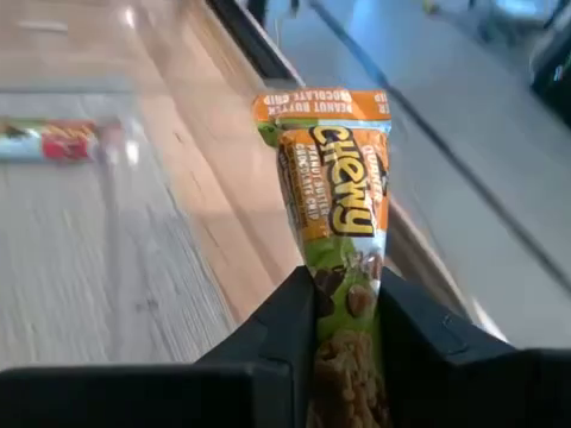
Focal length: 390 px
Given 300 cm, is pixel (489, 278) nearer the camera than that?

Yes.

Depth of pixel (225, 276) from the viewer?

I'd estimate 26.2 cm.

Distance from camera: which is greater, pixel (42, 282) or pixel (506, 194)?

That's pixel (506, 194).

